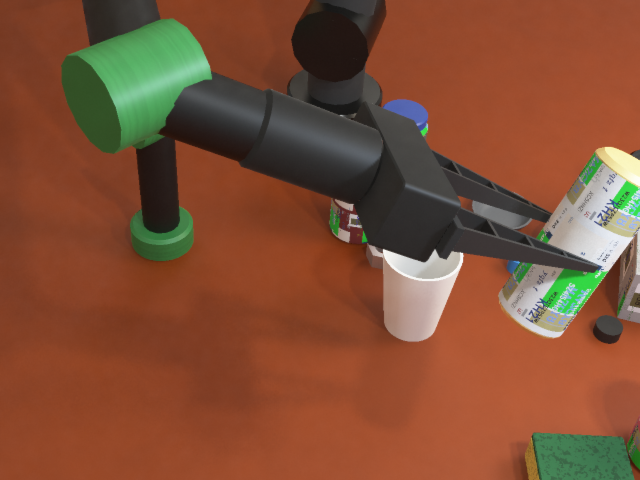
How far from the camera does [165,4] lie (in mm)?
1574

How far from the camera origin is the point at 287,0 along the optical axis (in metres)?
1.610

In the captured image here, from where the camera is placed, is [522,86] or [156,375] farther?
[522,86]

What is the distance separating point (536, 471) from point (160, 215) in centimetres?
51.2

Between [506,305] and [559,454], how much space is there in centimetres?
31.9

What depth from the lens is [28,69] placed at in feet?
4.611

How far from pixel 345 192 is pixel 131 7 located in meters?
0.166

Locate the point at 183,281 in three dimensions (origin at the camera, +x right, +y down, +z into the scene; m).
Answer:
(-0.164, 0.050, 1.097)

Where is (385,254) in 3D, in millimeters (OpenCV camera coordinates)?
(71, 16, 988)

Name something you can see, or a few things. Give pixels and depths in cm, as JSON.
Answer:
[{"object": "cap", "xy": [607, 329], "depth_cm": 106.0}, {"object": "can", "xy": [581, 233], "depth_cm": 60.7}]

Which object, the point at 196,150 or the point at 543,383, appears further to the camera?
the point at 196,150

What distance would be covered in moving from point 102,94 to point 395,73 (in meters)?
1.018

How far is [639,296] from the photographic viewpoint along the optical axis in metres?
1.063

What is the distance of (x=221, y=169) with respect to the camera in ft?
4.121

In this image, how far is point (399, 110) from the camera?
1.173 m

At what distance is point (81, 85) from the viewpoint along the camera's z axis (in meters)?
0.500

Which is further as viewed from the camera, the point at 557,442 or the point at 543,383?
the point at 543,383

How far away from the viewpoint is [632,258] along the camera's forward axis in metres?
1.087
